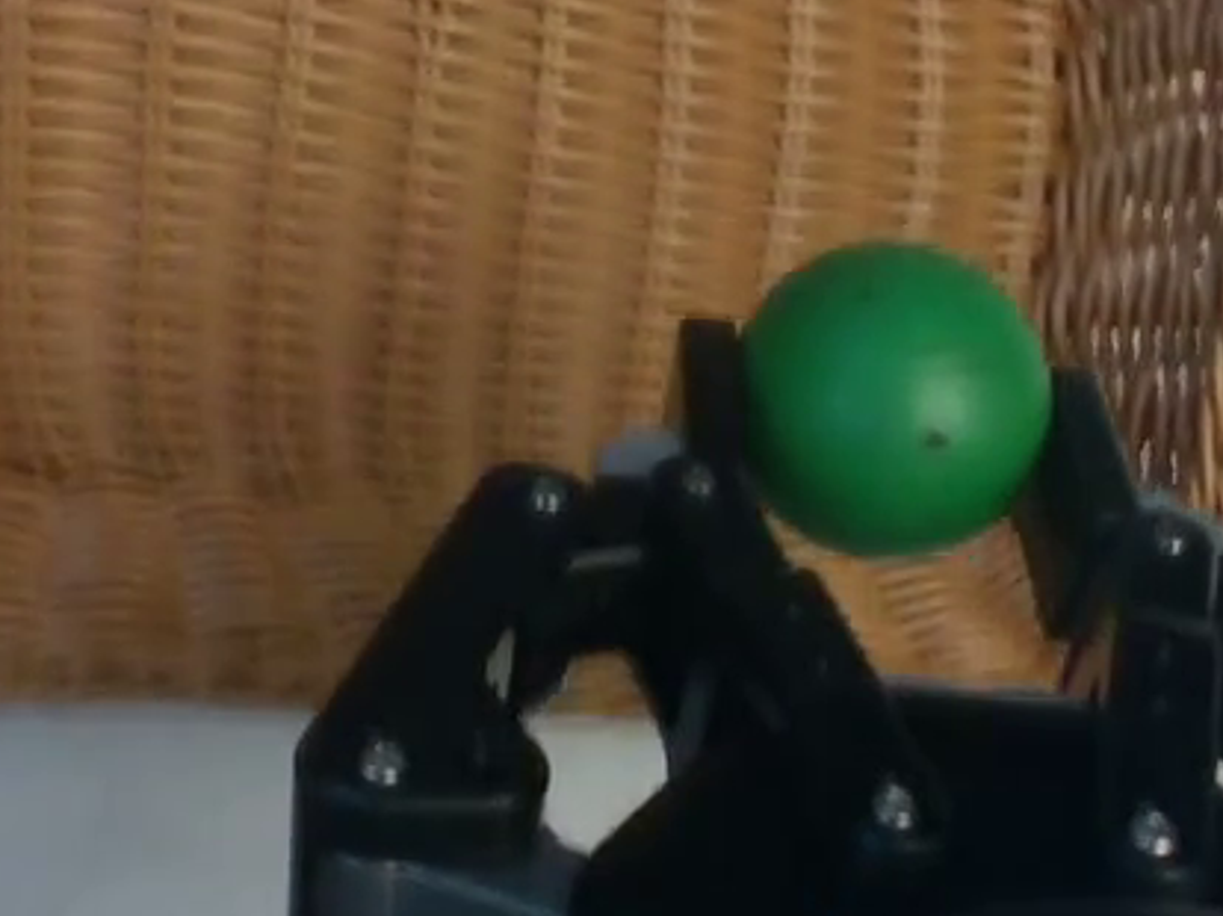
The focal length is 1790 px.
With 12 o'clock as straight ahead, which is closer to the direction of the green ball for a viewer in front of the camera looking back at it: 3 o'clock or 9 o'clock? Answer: 9 o'clock.
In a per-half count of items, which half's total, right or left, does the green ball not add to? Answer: Left.
